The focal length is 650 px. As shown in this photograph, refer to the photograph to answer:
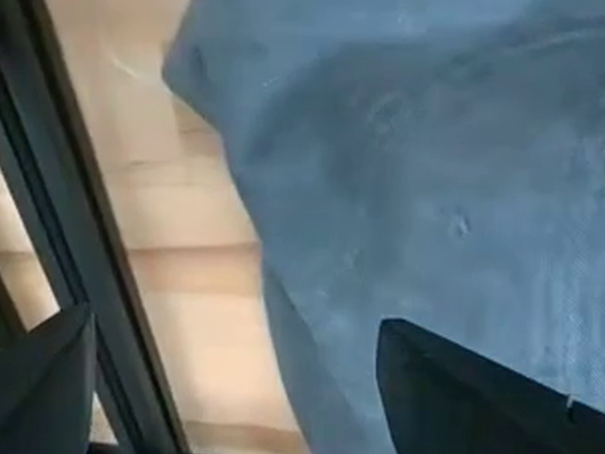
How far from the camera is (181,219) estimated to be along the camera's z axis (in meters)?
0.22

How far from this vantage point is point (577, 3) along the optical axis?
0.506 ft

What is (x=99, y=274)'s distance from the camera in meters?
0.22

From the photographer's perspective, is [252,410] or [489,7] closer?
[489,7]

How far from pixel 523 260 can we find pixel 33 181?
0.14 metres

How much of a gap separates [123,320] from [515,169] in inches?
5.58

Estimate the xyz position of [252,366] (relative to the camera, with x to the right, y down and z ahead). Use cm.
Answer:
(-2.2, 5.7, 26.8)

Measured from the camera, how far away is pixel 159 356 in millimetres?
272

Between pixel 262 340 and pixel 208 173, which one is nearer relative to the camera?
pixel 208 173

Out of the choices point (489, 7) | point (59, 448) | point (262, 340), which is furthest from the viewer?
point (262, 340)

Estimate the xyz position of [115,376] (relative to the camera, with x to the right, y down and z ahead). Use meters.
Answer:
(-0.076, 0.061, 0.254)

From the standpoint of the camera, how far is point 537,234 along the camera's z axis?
0.18 meters

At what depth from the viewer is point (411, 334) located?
0.331ft

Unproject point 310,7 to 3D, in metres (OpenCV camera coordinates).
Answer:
(0.001, -0.052, 0.157)

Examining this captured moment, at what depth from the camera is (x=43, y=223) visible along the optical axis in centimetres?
20.7

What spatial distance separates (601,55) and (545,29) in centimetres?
1.4

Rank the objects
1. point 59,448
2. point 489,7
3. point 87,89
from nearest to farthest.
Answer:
point 59,448 → point 489,7 → point 87,89

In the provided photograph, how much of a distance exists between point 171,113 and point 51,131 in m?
0.04

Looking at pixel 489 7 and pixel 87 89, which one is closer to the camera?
pixel 489 7

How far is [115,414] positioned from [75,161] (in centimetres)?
12.0

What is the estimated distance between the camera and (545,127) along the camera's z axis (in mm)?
168

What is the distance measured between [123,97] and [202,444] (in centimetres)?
18.4

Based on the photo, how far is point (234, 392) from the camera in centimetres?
28.1
